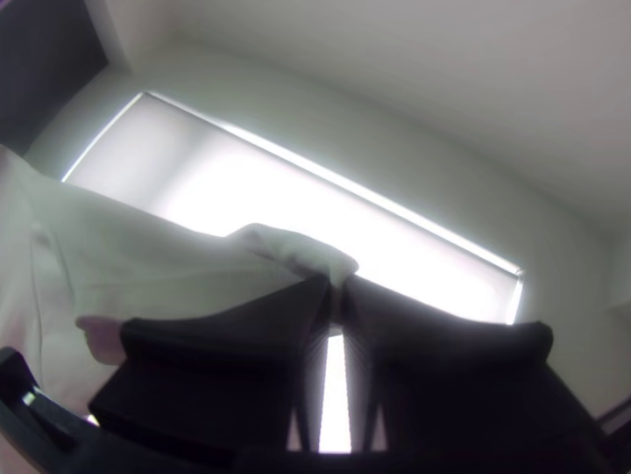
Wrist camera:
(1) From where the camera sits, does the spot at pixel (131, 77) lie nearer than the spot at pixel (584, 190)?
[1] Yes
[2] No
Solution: [2] No
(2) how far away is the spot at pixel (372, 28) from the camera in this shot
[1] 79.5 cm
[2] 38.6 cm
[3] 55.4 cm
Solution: [1] 79.5 cm
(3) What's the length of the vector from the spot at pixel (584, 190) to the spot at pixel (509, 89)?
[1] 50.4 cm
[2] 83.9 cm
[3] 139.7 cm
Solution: [1] 50.4 cm
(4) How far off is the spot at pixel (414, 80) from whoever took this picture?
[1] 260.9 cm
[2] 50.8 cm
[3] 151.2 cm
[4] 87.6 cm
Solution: [4] 87.6 cm
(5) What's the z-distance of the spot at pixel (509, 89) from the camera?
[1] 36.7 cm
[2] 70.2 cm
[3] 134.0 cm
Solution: [2] 70.2 cm
